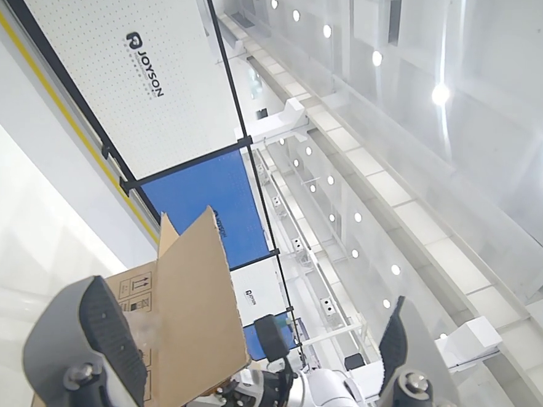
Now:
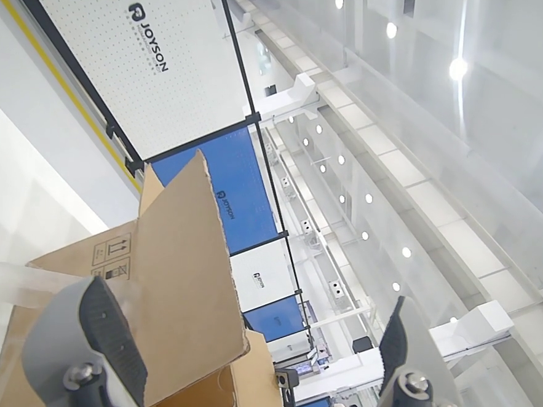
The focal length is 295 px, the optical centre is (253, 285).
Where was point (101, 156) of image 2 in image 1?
[97, 176]
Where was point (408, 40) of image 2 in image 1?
[393, 68]
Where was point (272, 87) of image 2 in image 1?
[263, 111]
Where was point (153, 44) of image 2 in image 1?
[149, 71]
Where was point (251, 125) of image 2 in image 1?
[243, 148]
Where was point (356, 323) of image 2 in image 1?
[347, 340]
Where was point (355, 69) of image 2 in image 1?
[342, 94]
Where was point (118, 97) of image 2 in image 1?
[115, 120]
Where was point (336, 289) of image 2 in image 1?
[327, 306]
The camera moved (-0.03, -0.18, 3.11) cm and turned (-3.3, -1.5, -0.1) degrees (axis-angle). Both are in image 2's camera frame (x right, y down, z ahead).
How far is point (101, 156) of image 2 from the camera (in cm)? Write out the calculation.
In image 1: (97, 176)
Lens distortion: small
With the camera's turn undone = (97, 176) rotated by (3.3, 1.5, 0.1) degrees = (103, 158)
Shift in x = 103 - 101 = 2 px, too small to triangulate
Depth by eye: about 199.6 cm
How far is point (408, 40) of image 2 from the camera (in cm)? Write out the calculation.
In image 1: (393, 68)
Lens distortion: too large to triangulate
Depth by eye: about 469.0 cm
